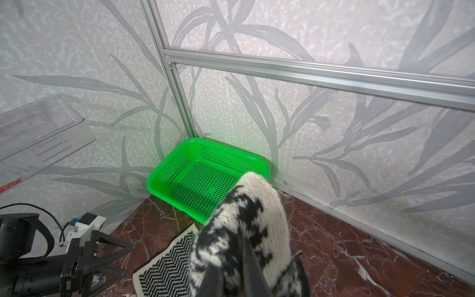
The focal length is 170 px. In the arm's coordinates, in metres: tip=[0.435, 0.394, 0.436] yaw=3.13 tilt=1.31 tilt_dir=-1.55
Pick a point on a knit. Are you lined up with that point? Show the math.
Knit: pixel (248, 214)
Going straight down, the gripper lands at: (233, 244)
Gap right in the picture ≈ 0.011 m
Gap up in the picture ≈ 0.006 m
Picture right, in the arm's axes = (cos(yaw), sin(yaw)) = (cos(3.13), sin(3.13)) = (-1.000, 0.012)
Picture up, in the arm's axes = (-sin(yaw), cos(yaw)) = (-0.012, -1.000)
Move = gap right * picture right + gap up * picture up = 0.011 * (-1.000, 0.012) + 0.006 * (-0.012, -1.000) = (-0.011, -0.006) m
Goal = tip + move = (0.435, 0.394) + (-0.011, -0.006) = (0.424, 0.388) m
Length of the move = sqrt((-0.011)^2 + (-0.006)^2) = 0.013 m
Lined up (within 0.02 m)? 0.013 < 0.02, so yes
